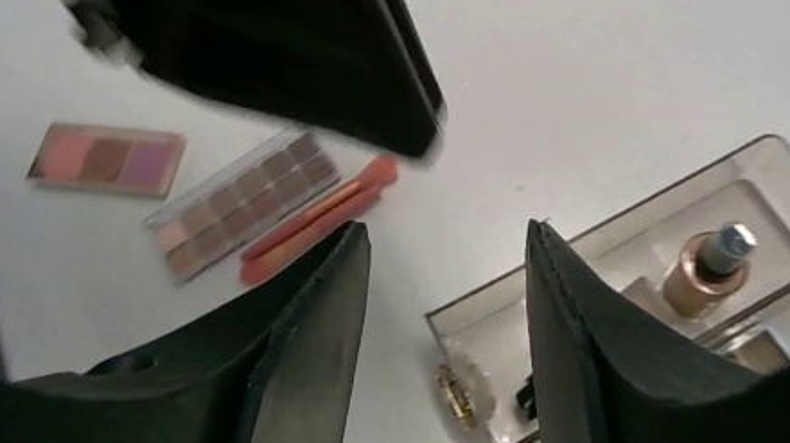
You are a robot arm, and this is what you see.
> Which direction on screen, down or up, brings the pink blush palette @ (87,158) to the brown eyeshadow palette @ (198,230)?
Down
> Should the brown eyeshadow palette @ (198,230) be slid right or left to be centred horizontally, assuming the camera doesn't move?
Right
